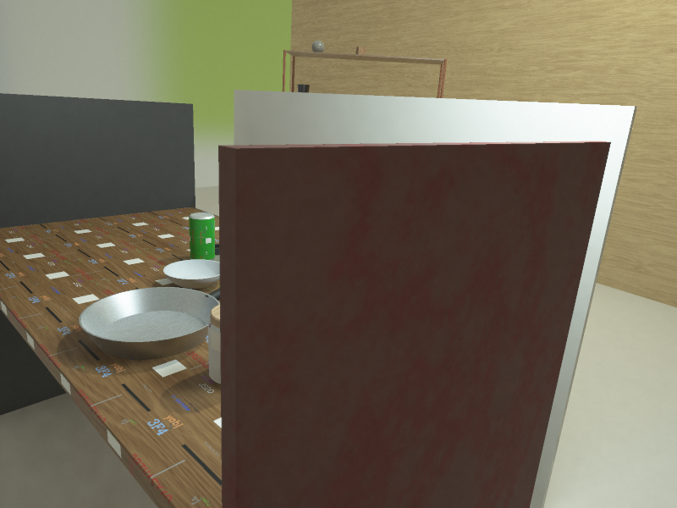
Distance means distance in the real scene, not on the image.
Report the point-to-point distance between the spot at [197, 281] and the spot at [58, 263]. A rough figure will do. 42 cm
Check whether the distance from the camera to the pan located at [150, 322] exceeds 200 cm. no
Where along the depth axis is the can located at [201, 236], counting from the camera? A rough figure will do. 126 cm
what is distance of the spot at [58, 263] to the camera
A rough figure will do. 121 cm
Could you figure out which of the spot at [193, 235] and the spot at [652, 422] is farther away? the spot at [652, 422]
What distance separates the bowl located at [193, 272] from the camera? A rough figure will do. 118 cm
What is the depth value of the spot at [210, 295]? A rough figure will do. 96 cm
